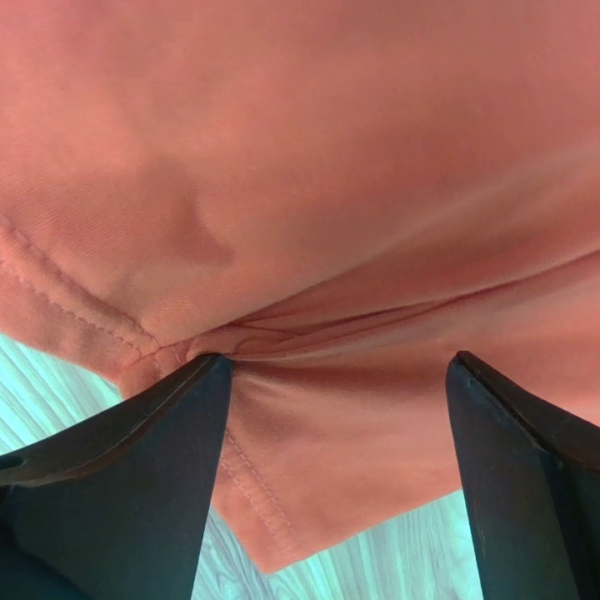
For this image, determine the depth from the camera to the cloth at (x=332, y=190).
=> about 12.5 centimetres
